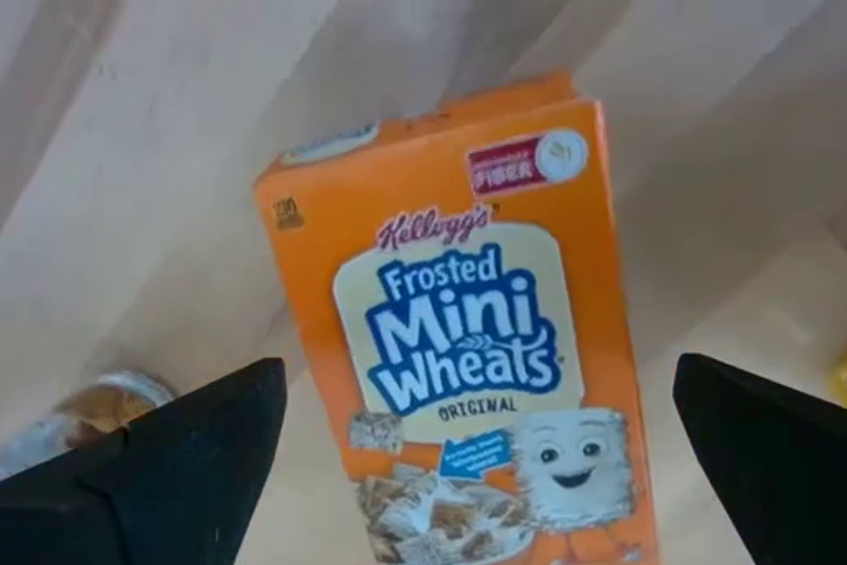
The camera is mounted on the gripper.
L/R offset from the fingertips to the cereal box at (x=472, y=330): Left 0.4 cm
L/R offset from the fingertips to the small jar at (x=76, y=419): Left 12.1 cm
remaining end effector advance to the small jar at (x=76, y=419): 4.0 cm
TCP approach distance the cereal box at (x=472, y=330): 1.1 cm
